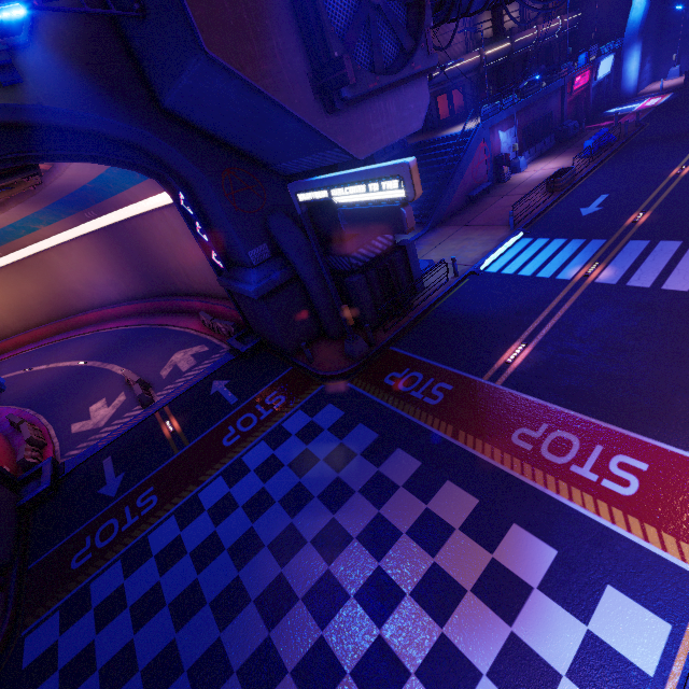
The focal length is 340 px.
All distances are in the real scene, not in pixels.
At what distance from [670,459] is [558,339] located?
16.5ft

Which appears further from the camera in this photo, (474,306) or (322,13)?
(474,306)

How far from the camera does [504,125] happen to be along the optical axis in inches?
1061

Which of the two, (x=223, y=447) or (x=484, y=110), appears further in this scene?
(x=484, y=110)

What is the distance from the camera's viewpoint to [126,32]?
33.4 ft

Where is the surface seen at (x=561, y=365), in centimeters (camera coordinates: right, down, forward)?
(702, 68, 1114)

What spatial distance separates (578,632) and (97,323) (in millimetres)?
41290

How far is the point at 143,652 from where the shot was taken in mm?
8367

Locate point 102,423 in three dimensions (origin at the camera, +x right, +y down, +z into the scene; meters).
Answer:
(-12.72, 4.16, 18.12)

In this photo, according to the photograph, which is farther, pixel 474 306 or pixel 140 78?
pixel 474 306

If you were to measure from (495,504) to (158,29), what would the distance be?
1462 centimetres

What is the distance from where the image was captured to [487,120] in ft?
82.8

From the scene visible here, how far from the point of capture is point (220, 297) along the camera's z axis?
23.6 meters

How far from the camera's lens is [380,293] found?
16078 millimetres

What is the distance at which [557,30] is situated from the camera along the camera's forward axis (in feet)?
120

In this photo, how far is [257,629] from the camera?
795cm

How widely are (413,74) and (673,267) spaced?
11.9m

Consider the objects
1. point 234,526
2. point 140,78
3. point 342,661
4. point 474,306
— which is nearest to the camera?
point 342,661

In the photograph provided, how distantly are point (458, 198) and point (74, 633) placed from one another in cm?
2911

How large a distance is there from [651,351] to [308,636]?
12.2 m

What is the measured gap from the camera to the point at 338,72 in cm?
893

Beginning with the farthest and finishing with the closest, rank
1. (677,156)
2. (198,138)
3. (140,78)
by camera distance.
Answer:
(677,156) > (198,138) > (140,78)

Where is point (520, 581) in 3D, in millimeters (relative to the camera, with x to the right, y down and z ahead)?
(3603, 4858, 7051)
